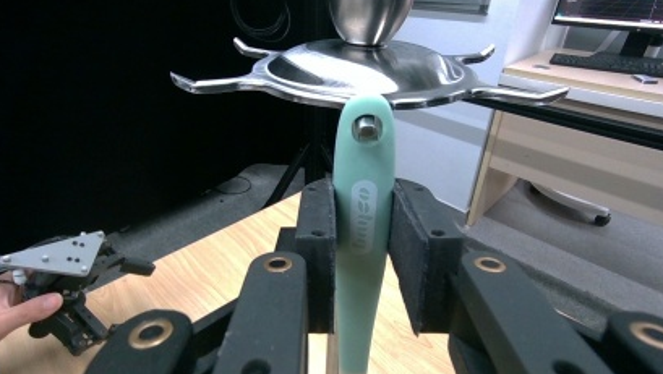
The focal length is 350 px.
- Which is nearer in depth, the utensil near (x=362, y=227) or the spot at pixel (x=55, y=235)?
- the utensil near (x=362, y=227)
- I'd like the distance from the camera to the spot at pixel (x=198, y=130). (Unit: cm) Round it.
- 162 centimeters
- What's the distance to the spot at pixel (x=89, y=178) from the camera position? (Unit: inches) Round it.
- 53 inches
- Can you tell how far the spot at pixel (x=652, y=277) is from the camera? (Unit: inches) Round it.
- 54 inches
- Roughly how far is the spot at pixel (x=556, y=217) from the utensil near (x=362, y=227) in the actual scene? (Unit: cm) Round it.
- 195 centimeters
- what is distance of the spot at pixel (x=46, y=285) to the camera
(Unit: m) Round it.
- 0.37 meters
